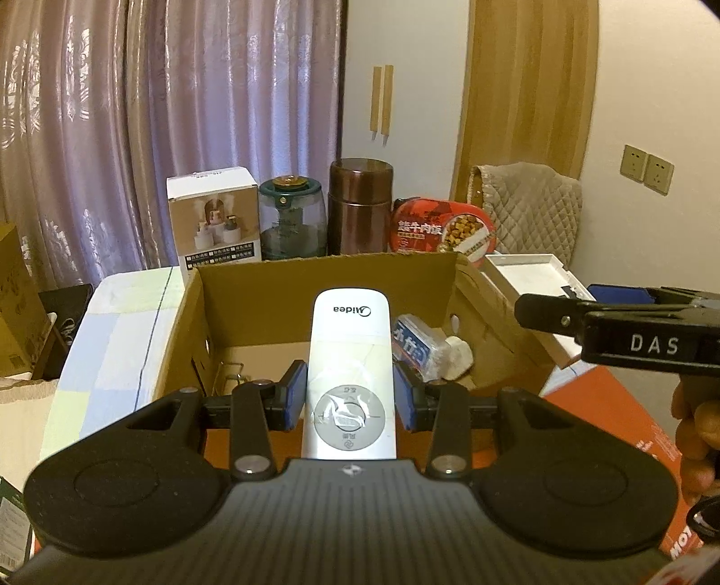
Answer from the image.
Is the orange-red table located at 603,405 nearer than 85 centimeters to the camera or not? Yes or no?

Yes

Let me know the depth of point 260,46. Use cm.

101.4 centimeters

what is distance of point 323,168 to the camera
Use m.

1.404 meters

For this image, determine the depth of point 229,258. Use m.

0.487 meters

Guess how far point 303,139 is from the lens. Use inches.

52.4 inches

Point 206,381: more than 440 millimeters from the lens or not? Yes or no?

No

